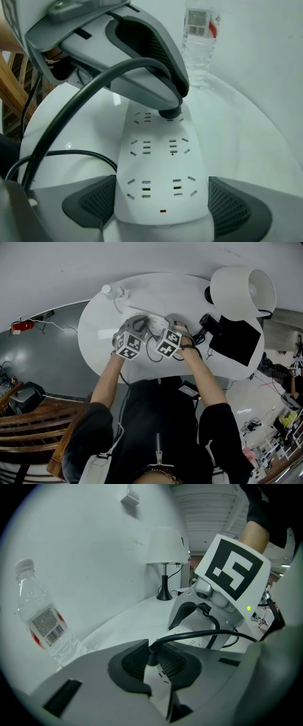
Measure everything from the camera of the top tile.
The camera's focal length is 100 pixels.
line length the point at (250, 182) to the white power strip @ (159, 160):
0.14 meters
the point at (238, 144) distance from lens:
0.13 meters
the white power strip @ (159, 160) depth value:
0.10 meters
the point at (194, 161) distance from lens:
0.10 meters
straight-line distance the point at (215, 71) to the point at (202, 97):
0.15 meters
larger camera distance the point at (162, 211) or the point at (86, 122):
The point at (86, 122)
